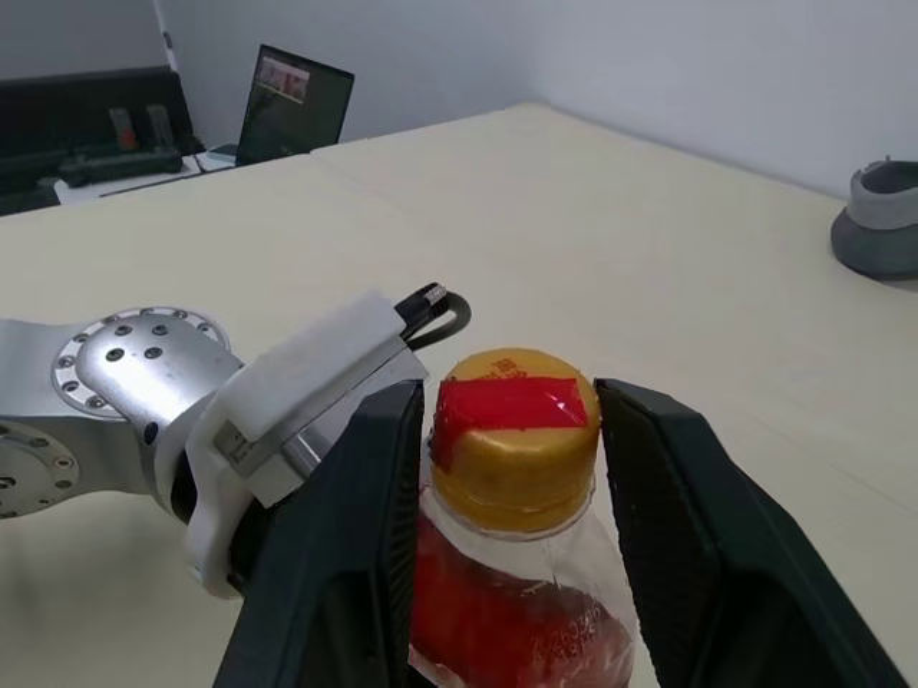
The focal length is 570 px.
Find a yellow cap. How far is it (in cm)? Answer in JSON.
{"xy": [518, 479], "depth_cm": 8.1}
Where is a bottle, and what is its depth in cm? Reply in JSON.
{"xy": [524, 605], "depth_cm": 9.3}
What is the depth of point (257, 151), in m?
1.029
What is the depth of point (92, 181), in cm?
100.3
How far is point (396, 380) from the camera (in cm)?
12.7
